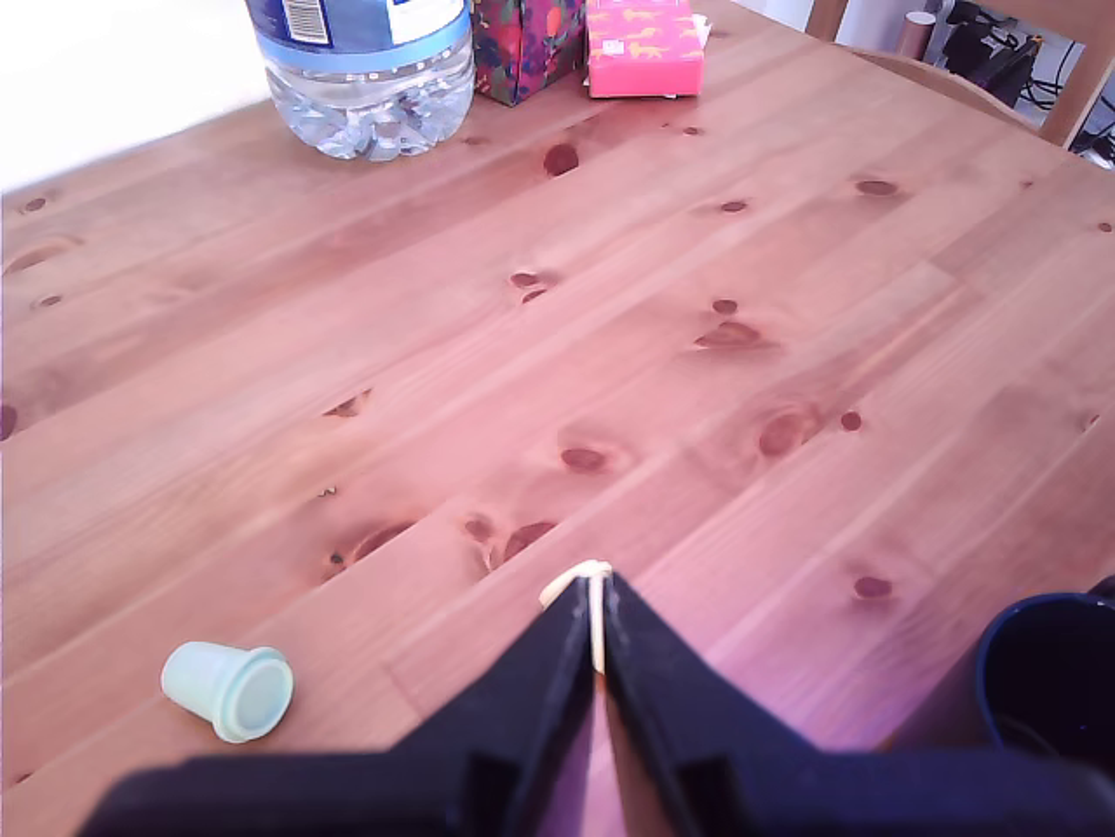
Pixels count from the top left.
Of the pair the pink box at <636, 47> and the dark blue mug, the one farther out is the pink box.
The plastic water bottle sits 20.8 inches from the camera.
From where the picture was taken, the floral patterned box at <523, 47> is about 23.8 inches away.
